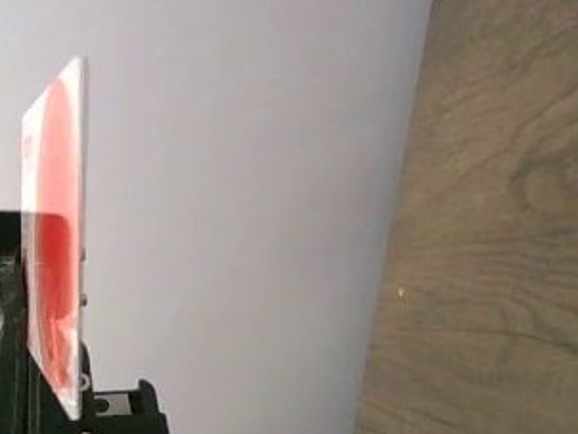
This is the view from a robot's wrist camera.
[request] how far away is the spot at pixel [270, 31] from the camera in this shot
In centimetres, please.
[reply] 73.2
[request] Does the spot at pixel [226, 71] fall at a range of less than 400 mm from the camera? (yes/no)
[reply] No
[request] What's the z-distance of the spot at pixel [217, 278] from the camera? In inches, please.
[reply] 27.6
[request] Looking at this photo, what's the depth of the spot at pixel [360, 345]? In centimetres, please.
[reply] 72.8
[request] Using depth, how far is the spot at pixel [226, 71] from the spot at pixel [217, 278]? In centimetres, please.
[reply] 19.4
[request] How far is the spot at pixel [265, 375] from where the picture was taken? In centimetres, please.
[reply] 70.5
